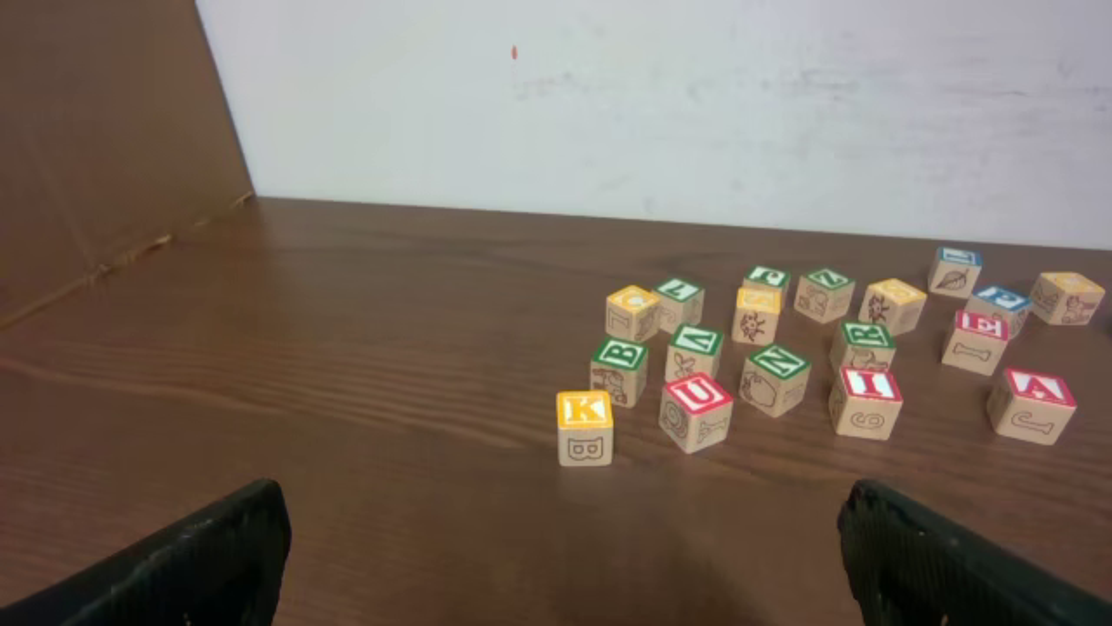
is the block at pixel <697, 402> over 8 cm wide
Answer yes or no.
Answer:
no
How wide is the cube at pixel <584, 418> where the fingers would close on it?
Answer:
The cube at pixel <584, 418> is roughly 2.9 cm across.
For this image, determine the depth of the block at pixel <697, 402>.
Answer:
The block at pixel <697, 402> is at a depth of 31.9 cm.
